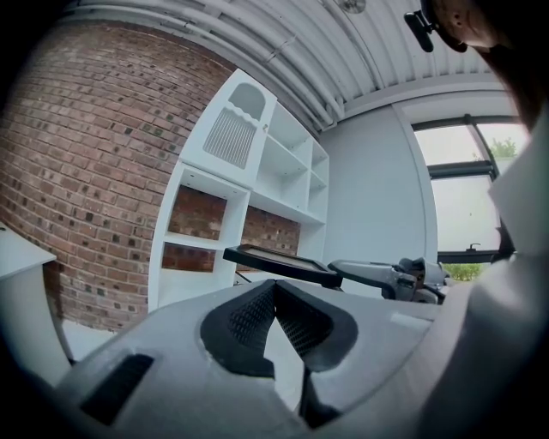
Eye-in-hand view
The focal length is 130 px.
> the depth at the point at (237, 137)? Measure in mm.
483 millimetres
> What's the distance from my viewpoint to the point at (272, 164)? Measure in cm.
85.0 centimetres
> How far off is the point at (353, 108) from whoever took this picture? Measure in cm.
115.4 centimetres
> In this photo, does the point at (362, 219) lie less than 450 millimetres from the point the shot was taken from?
no
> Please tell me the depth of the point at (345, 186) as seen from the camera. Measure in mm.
1220 millimetres
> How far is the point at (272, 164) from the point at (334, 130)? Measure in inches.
50.6 inches
